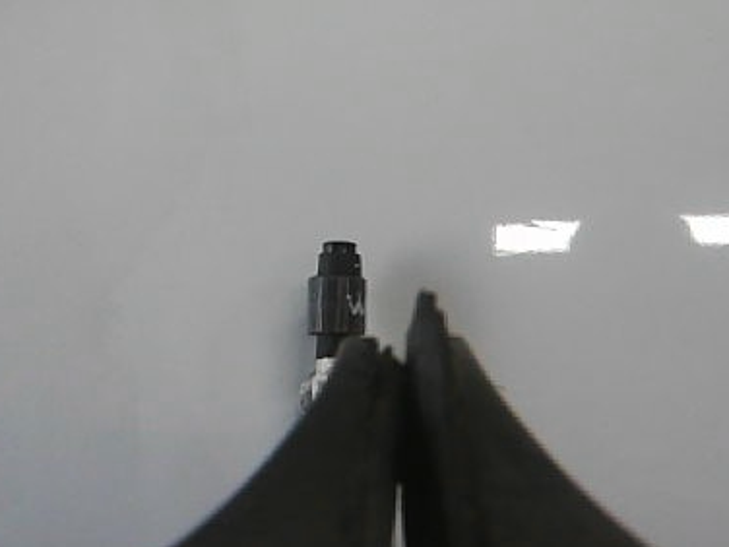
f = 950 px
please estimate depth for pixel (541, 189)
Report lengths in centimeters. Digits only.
36.8
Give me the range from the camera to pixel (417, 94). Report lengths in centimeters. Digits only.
37.5
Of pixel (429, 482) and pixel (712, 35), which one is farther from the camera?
pixel (712, 35)
